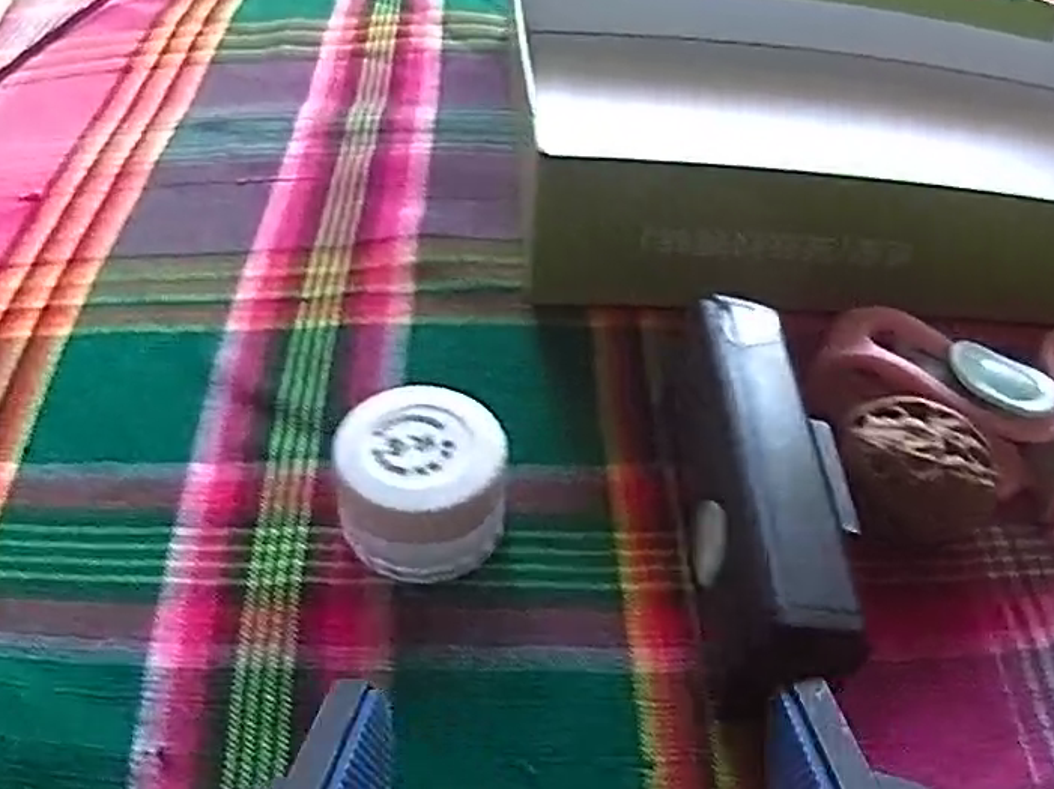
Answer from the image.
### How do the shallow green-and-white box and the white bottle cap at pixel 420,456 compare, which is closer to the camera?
the white bottle cap

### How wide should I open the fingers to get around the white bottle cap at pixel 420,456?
around 25 mm

